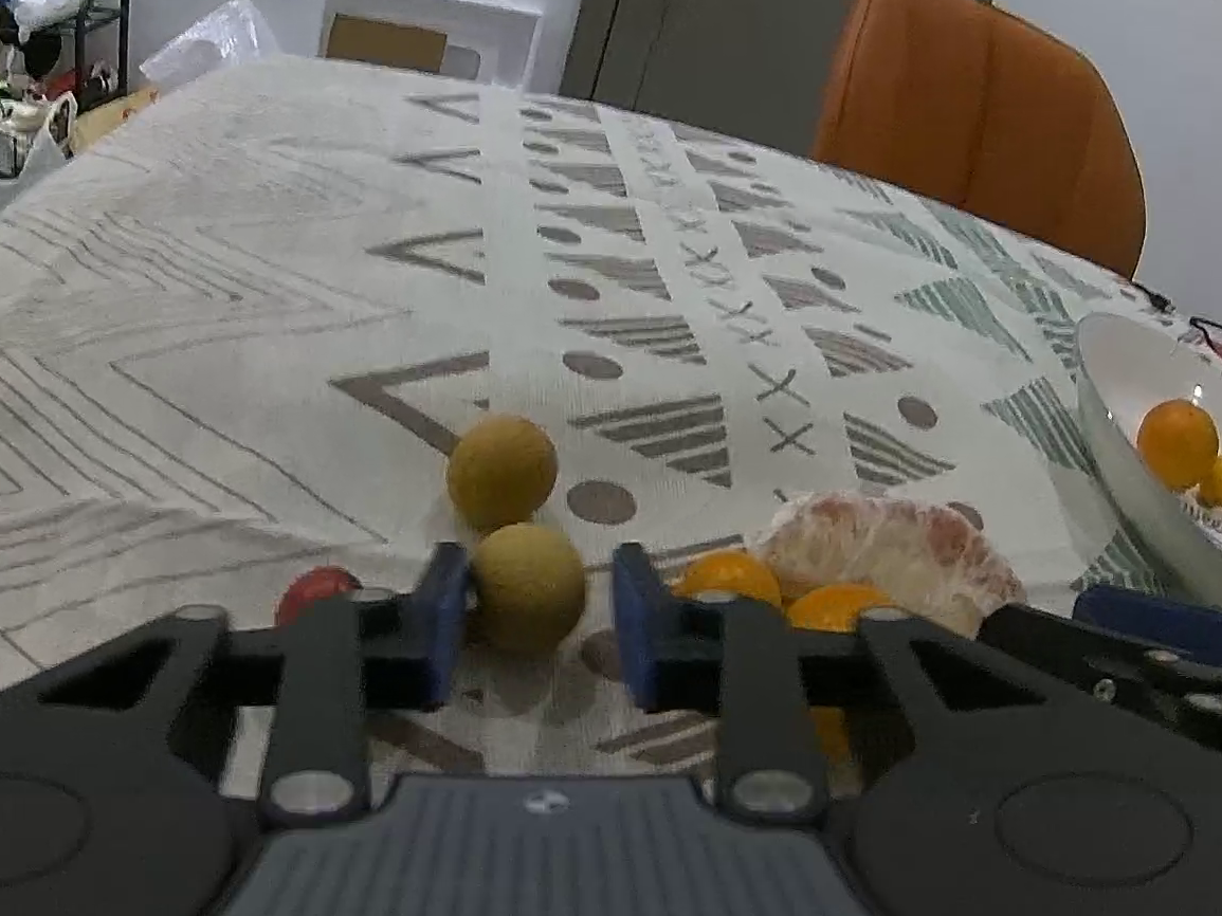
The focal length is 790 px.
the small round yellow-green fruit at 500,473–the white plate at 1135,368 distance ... 325 mm.
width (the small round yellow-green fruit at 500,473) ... 28 mm.
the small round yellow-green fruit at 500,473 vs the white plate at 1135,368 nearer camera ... The small round yellow-green fruit.
